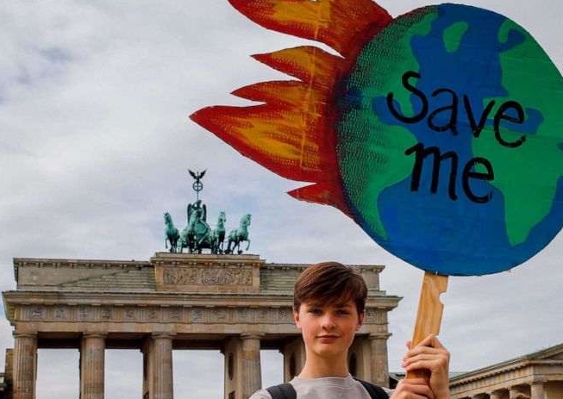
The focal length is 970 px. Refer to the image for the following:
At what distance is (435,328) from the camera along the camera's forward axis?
3.06m

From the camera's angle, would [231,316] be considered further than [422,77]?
Yes

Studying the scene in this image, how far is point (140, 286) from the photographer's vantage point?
203 feet

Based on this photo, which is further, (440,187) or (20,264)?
(20,264)

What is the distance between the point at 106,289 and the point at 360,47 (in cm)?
5889

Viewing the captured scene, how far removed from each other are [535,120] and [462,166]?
1.11ft

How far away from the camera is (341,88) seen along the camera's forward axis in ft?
11.2

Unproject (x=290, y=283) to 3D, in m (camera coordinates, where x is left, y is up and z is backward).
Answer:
(-0.64, -5.61, -65.17)

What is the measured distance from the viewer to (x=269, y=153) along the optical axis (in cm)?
329

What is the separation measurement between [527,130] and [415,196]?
1.62ft

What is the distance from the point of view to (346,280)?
319cm

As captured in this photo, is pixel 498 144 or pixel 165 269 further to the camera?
pixel 165 269

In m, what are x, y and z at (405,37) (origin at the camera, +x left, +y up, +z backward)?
(-0.44, 0.57, -3.45)

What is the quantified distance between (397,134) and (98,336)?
58.9 meters

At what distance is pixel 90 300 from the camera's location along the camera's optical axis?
60.1m

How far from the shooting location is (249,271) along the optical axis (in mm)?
63433

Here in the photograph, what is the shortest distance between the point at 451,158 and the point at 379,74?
15.3 inches

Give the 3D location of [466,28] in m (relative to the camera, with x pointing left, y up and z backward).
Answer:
(-0.66, 0.61, -3.49)

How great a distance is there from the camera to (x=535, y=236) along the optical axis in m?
3.37

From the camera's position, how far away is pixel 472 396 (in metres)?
69.4

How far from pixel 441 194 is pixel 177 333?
59.4 metres
